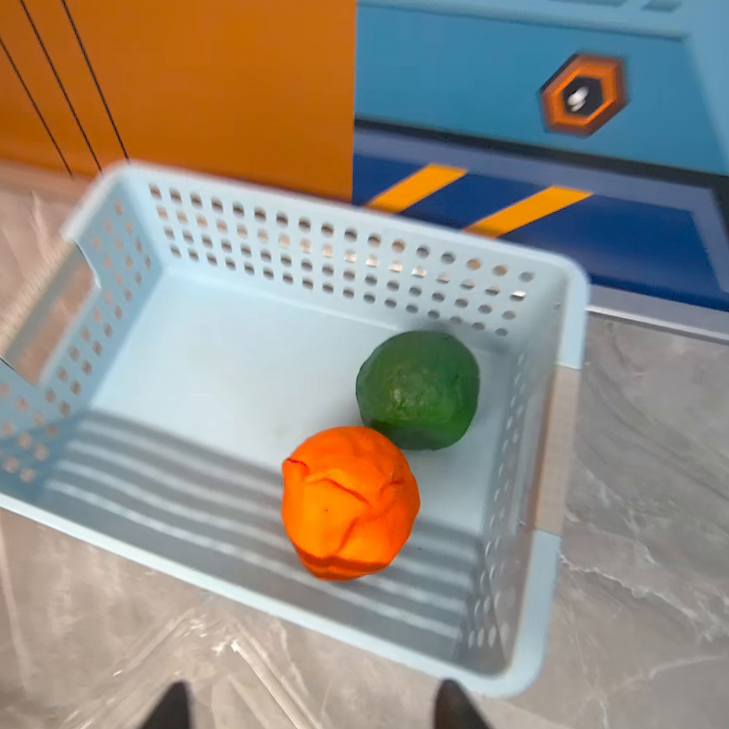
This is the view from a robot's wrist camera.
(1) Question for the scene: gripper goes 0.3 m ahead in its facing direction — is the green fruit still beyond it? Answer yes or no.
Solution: no
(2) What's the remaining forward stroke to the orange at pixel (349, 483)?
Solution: roughly 0.137 m
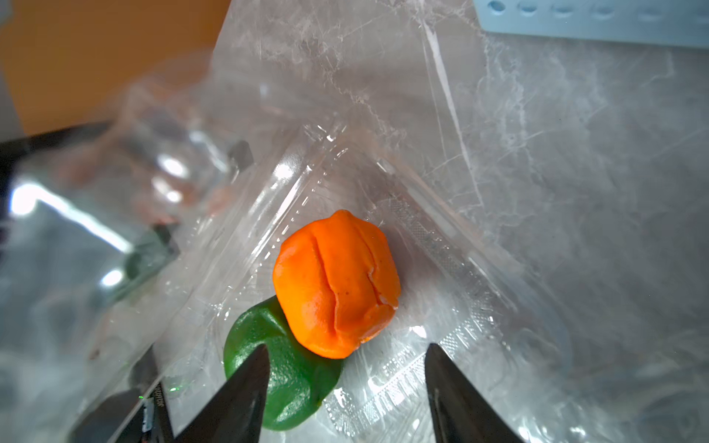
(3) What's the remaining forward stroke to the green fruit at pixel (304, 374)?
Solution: roughly 0.022 m
